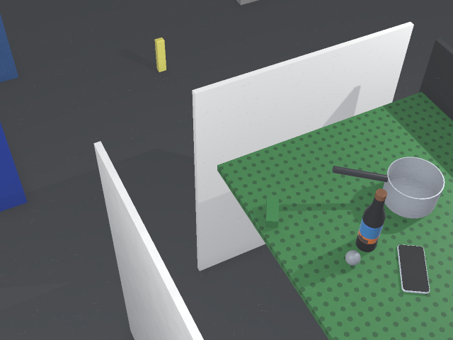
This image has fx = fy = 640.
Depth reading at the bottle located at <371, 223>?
5.7 feet
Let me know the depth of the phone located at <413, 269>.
5.9 feet
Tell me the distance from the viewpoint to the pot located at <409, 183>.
6.6 feet
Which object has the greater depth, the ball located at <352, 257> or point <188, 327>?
the ball located at <352, 257>
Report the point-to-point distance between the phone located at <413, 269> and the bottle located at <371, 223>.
0.6 feet
